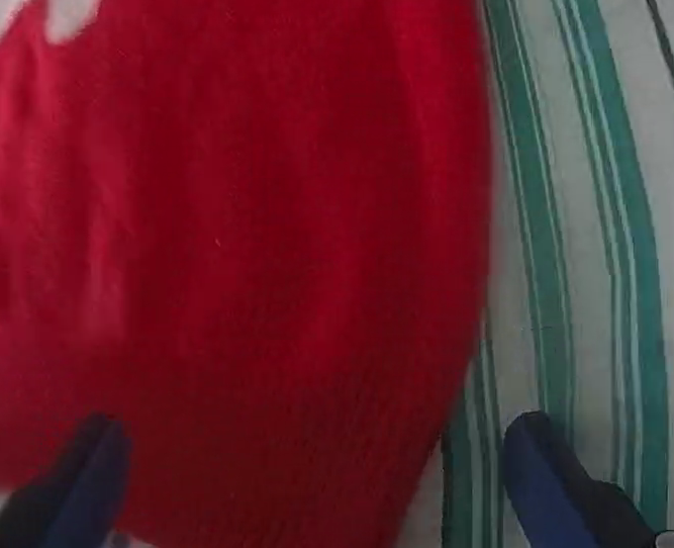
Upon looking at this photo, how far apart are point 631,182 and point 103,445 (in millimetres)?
105

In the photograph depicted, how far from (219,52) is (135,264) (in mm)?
58

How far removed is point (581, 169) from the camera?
0.110m

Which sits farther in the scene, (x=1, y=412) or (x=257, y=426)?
(x=1, y=412)

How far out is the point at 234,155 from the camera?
142mm

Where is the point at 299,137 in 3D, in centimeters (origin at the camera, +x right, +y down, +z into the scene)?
(-0.8, -3.1, 13.6)

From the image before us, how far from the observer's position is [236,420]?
12.6cm

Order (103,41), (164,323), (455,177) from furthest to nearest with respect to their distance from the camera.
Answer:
(103,41), (164,323), (455,177)

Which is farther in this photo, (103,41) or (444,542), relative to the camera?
(103,41)

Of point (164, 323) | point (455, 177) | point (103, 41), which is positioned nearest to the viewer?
point (455, 177)

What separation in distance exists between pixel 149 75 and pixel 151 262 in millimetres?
55

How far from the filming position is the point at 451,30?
0.412ft

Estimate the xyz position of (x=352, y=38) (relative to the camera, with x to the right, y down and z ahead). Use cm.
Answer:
(0.4, -5.4, 13.6)

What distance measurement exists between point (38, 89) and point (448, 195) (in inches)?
5.68

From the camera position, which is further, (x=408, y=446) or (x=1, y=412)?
(x=1, y=412)

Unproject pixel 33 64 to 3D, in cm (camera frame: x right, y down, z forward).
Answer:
(-10.5, -7.3, 18.9)

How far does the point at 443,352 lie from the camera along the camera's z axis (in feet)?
0.371

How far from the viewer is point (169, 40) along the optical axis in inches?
6.27

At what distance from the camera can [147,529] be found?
0.128 m

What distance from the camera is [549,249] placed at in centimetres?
11.0

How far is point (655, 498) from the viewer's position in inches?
3.59

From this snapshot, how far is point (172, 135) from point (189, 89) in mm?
13

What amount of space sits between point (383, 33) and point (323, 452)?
91mm
